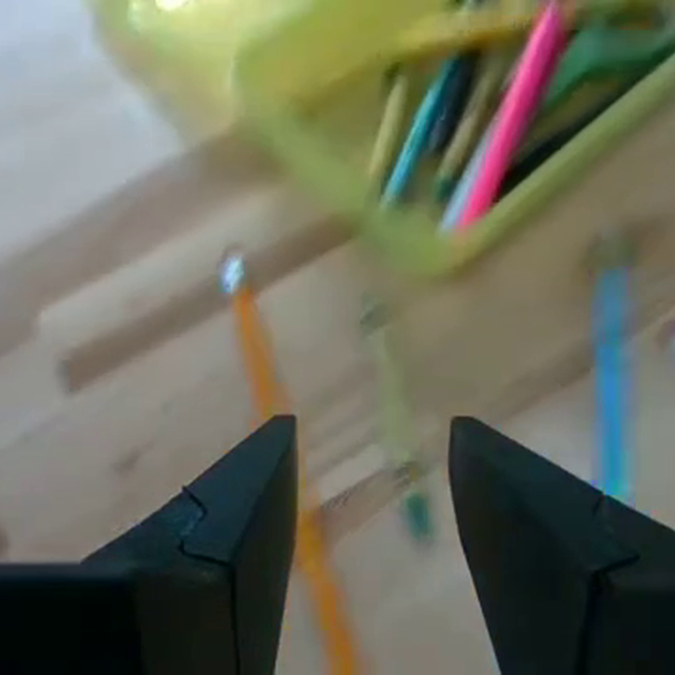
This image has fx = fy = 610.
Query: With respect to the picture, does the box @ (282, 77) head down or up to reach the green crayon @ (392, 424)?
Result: Down
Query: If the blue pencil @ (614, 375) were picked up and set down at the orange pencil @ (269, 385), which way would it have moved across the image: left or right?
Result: Left
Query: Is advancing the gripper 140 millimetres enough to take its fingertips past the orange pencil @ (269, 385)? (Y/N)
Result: Y
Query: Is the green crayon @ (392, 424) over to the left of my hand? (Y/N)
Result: N
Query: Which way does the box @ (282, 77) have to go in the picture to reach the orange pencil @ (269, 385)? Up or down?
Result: Down
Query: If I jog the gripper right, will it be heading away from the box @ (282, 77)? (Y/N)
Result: Y
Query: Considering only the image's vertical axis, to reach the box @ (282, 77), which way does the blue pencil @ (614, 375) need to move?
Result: Up
